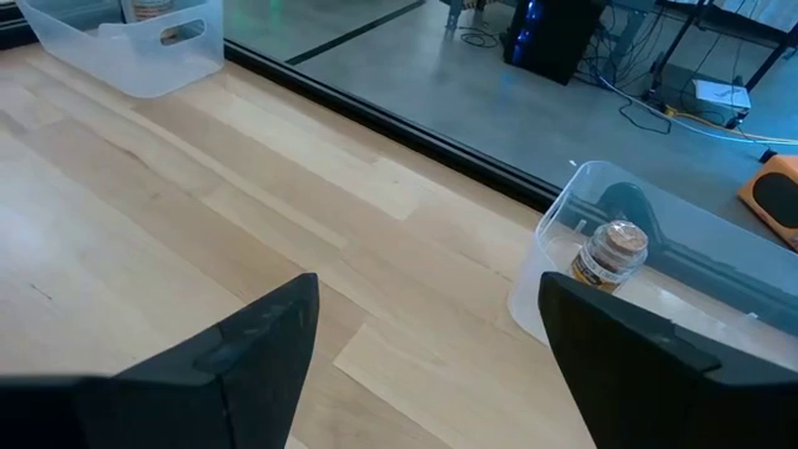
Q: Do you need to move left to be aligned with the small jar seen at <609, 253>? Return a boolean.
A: false
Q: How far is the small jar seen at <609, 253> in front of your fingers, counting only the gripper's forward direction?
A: 0.179 m
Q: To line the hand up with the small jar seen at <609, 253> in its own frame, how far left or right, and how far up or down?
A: 0.148 m to the right; 0.071 m down
